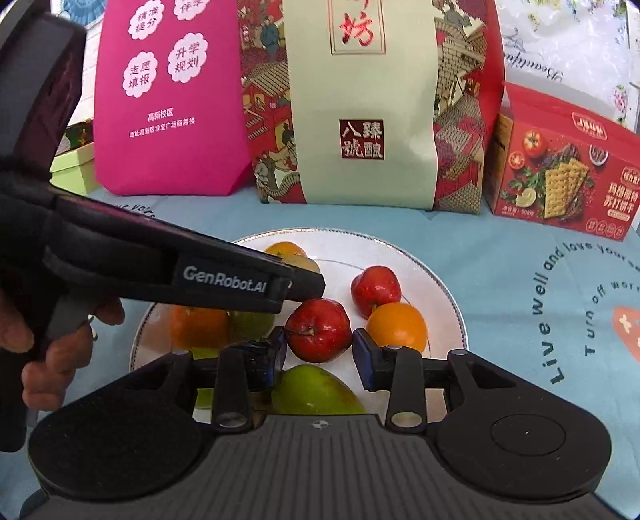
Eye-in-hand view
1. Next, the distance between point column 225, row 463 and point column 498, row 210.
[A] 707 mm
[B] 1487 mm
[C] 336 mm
[C] 336 mm
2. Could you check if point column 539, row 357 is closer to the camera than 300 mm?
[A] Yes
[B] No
[A] Yes
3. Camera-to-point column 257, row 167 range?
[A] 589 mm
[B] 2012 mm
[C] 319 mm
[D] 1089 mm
[C] 319 mm
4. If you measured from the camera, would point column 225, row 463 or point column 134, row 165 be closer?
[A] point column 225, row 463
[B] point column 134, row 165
[A] point column 225, row 463
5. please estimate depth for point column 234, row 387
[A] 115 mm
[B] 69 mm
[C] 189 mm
[B] 69 mm
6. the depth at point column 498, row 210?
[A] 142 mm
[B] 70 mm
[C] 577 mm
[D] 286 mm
[D] 286 mm
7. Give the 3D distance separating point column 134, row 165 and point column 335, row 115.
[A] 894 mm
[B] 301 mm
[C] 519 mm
[B] 301 mm
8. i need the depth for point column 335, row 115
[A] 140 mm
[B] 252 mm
[B] 252 mm
